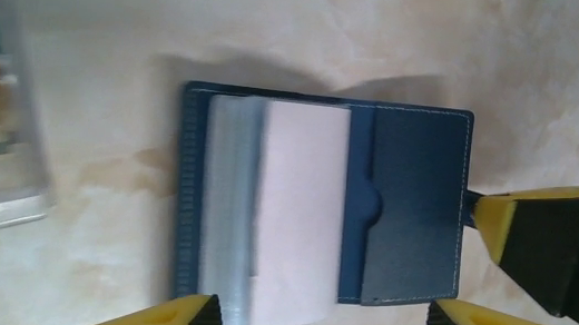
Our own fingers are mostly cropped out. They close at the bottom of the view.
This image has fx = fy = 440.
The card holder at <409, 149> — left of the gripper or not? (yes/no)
no
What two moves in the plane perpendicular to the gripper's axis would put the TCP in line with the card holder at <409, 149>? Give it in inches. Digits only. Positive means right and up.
(1.7, -0.8)
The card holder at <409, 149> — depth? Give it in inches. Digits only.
8.7
